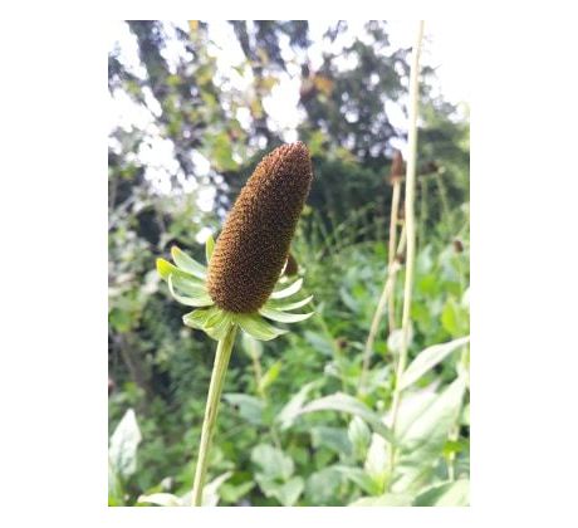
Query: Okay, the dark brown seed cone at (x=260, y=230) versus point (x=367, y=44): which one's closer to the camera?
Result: dark brown seed cone at (x=260, y=230)
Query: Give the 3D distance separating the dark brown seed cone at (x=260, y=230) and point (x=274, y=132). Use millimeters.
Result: 129
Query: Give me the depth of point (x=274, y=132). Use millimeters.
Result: 401
